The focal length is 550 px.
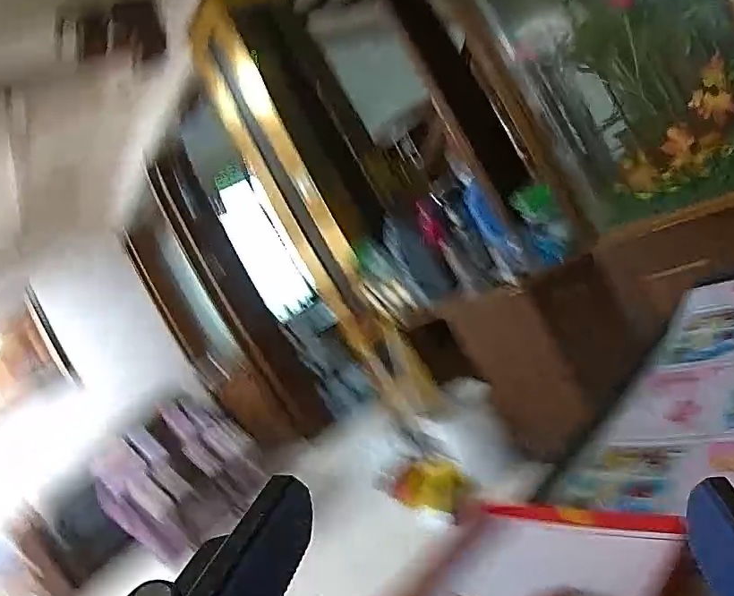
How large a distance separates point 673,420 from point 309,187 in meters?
2.044

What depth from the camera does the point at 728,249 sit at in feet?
4.243

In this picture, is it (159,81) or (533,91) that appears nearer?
(533,91)

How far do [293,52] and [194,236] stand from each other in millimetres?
1875

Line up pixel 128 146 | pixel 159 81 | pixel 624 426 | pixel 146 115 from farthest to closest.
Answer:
pixel 128 146 > pixel 146 115 > pixel 159 81 > pixel 624 426

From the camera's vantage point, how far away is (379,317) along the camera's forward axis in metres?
2.381

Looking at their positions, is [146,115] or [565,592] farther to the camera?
[146,115]

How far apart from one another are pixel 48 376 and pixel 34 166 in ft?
6.654

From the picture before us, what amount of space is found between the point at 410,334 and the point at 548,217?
905 mm

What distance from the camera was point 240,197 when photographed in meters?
4.730

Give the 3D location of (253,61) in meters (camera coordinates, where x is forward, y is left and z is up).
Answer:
(2.335, 0.561, 1.069)

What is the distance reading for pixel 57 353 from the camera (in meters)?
4.655

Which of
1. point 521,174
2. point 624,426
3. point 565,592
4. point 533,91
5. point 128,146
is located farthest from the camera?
point 128,146

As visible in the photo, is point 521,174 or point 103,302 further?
point 103,302

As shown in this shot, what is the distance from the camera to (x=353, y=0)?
4097 mm

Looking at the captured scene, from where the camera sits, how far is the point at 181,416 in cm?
306.1

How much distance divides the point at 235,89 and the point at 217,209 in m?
1.795

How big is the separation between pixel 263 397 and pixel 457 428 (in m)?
2.444

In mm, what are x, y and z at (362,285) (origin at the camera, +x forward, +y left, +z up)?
(2383, 18, 55)

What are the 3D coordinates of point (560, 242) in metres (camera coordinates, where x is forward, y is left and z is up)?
(1.685, -0.615, 0.182)

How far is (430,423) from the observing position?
222.7cm

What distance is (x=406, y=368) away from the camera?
235.9cm

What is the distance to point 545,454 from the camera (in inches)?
79.50
